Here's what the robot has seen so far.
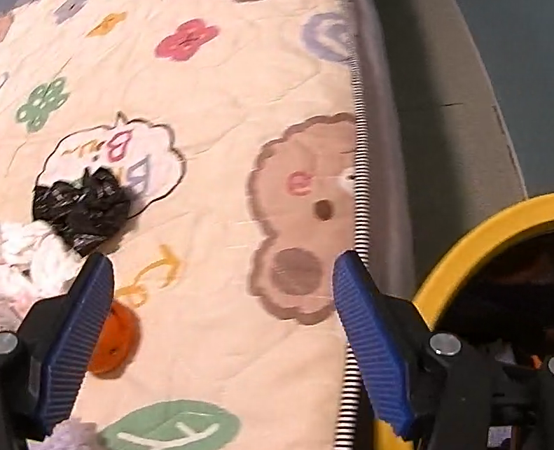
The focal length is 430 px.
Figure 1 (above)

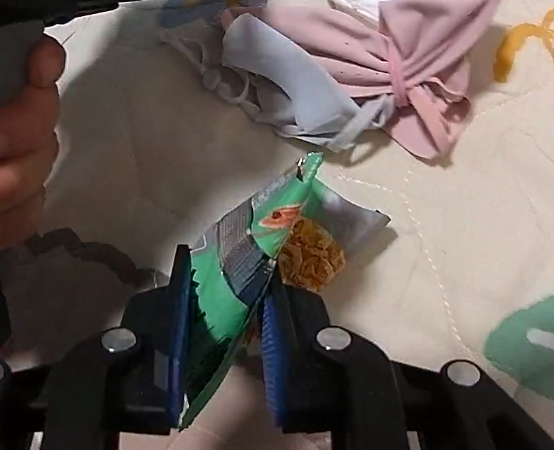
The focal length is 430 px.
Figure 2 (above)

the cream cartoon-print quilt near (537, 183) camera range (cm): 13.8
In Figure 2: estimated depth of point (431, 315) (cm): 13.9
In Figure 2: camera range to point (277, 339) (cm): 8.8
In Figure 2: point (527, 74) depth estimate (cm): 14.6
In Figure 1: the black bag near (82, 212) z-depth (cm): 35.2
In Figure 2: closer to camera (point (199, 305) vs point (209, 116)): point (199, 305)
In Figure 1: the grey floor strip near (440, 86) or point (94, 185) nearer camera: point (94, 185)
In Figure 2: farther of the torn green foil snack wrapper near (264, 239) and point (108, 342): torn green foil snack wrapper near (264, 239)
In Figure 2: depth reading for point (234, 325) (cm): 9.8
